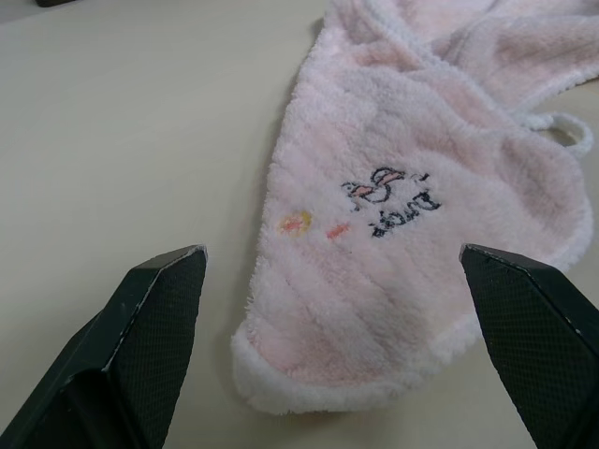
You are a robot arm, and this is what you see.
Question: Say the depth of the dark embroidered logo located at (x=386, y=196).
(1) 15.1 cm (2) 10.2 cm
Answer: (1)

Question: Measure the straight-line distance from the dark embroidered logo located at (x=386, y=196) to the surface at (x=455, y=146).
(1) 5.3 cm (2) 13.2 cm (3) 20.8 cm (4) 8.3 cm
Answer: (1)

Question: Would you say the surface at (x=88, y=329) lies more than 3 cm from where the camera is?
(1) Yes (2) No
Answer: (1)

Question: Guess how far the surface at (x=257, y=186) is from the lens.
(1) 35.4 cm (2) 71.0 cm (3) 17.7 cm
Answer: (3)

Question: Need the camera-distance difference: the surface at (x=477, y=115) minus the surface at (x=148, y=288).
(1) 7.8 cm (2) 12.0 cm
Answer: (2)

Question: I'm trying to figure out if the surface at (x=518, y=394) or the surface at (x=506, y=197) is closer to the camera. Which?
(1) the surface at (x=518, y=394) (2) the surface at (x=506, y=197)
Answer: (1)

Question: Give me the depth of the surface at (x=455, y=146).
(1) 9.9 cm (2) 17.5 cm (3) 5.5 cm
Answer: (2)

Question: What is the direct line distance between the surface at (x=477, y=115) and the surface at (x=518, y=394)?
(1) 7.6 cm (2) 30.5 cm (3) 15.3 cm
Answer: (3)

